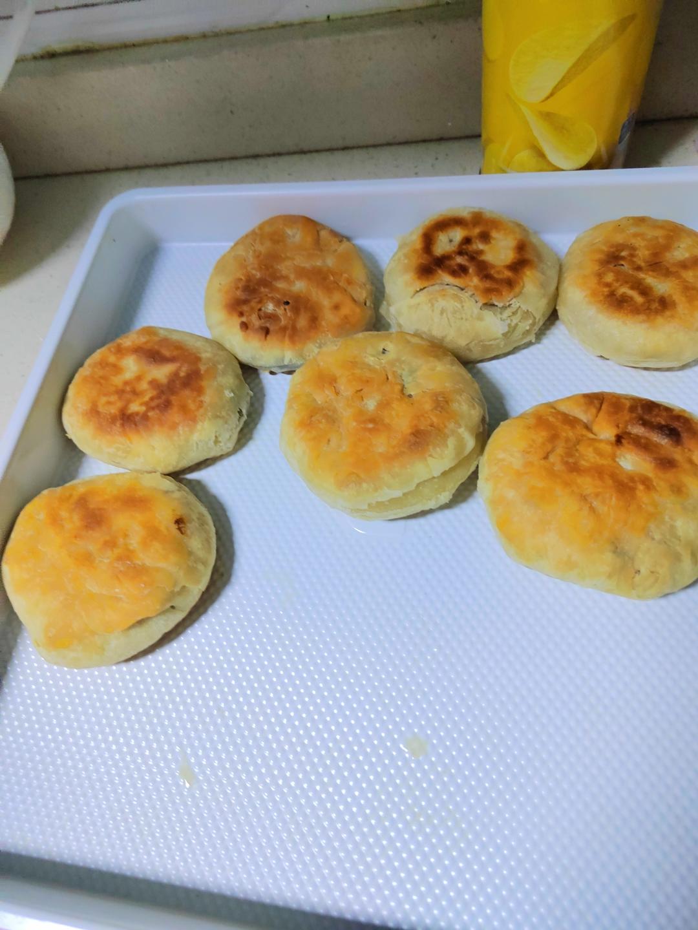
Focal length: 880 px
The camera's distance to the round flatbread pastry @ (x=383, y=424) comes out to 0.33 meters.
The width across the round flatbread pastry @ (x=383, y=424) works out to 0.08 meters.
